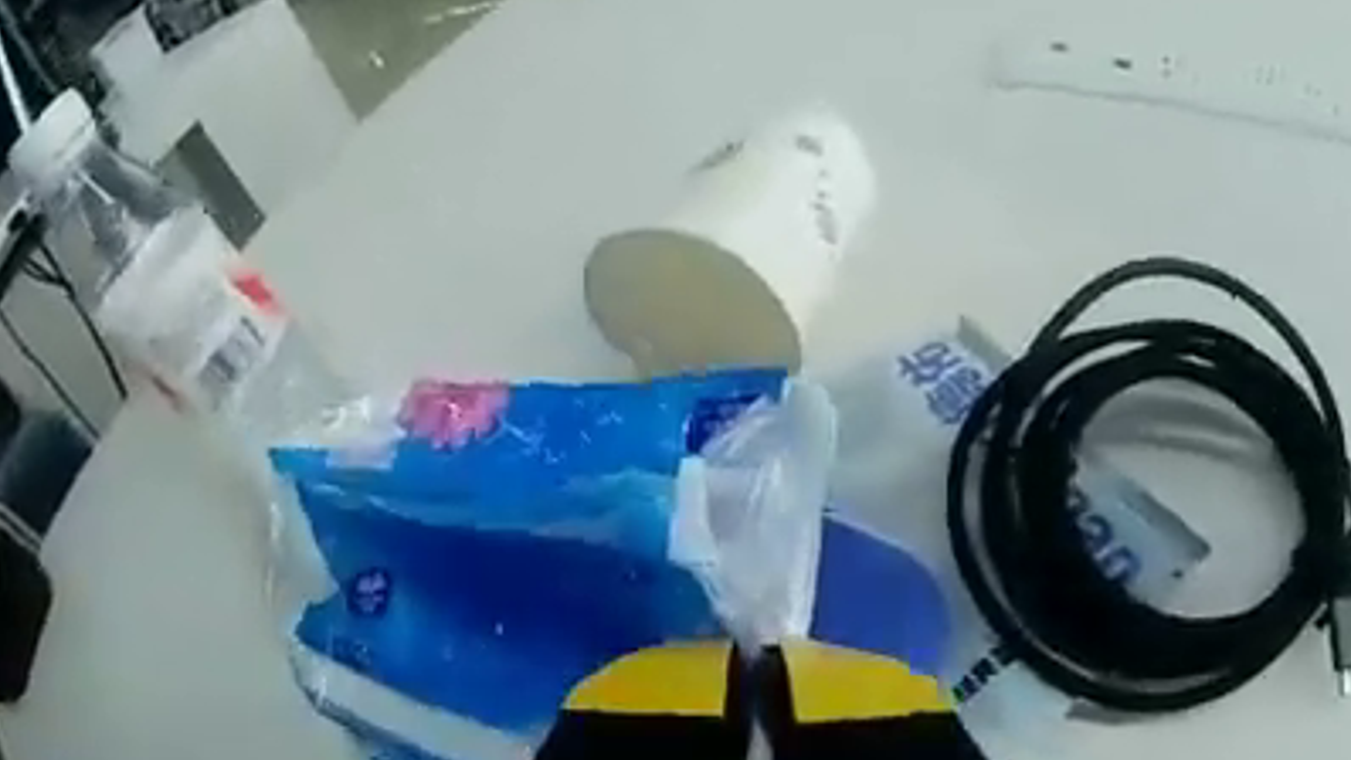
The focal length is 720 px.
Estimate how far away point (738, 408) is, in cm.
13.6
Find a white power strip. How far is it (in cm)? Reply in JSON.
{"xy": [1098, 69], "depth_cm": 29.1}
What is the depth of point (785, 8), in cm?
40.1
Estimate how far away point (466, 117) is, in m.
0.418
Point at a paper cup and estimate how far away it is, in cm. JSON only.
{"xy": [721, 283], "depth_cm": 17.8}
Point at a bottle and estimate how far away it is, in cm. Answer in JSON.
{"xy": [184, 307], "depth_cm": 16.7}
